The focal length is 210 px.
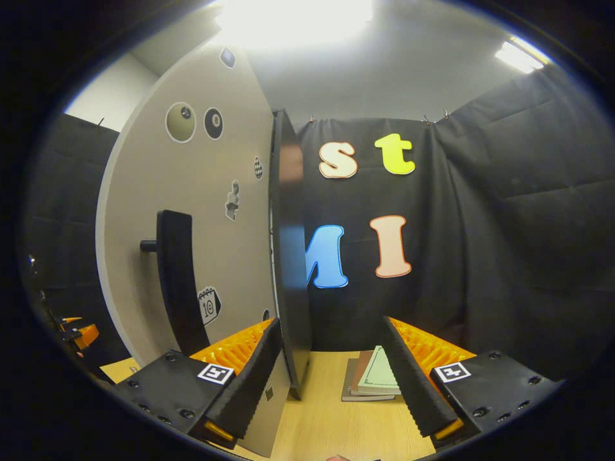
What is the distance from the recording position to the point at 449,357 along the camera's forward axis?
2.65 inches

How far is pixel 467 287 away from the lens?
573 mm

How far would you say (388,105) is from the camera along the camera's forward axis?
935mm

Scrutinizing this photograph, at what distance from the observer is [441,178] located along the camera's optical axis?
78.0 centimetres

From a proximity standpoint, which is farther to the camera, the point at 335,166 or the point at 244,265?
the point at 335,166

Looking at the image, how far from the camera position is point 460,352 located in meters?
0.068

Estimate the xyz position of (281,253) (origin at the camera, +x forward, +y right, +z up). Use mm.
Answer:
(412, -53, -54)

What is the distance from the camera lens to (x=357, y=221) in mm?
872

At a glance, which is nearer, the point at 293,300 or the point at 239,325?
the point at 239,325

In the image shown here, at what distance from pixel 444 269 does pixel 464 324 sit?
29.4cm

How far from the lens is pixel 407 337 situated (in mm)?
101

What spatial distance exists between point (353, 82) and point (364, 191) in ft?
3.001

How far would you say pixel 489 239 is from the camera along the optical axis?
51.5 centimetres

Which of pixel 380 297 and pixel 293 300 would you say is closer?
pixel 293 300

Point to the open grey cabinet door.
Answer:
(200, 211)

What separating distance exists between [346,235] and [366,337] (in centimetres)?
53.8

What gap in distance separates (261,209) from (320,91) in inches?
45.62

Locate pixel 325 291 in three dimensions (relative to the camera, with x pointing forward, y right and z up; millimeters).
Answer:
(844, 72, -300)
